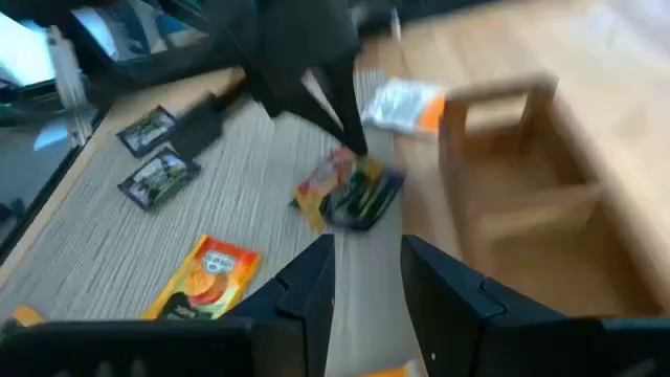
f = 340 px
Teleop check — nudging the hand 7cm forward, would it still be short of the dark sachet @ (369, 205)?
yes
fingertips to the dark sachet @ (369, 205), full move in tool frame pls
right by 1.0cm, down by 4.6cm, forward by 14.1cm
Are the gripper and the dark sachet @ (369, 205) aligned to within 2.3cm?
no
